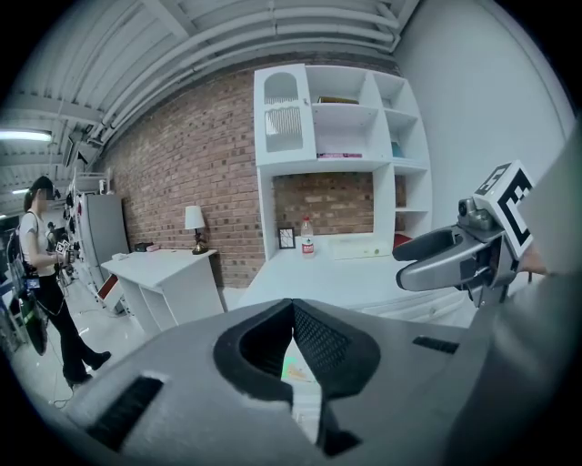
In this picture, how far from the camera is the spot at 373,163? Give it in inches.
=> Looks like 25.4 inches.
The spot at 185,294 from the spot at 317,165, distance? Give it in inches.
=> Approximately 44.6 inches.
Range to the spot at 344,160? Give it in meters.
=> About 0.620 meters from the camera.
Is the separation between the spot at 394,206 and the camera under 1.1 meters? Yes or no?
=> Yes.
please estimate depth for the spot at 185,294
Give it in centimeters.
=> It's 71.3 centimeters away.
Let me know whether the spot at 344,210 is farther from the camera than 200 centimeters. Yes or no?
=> No.
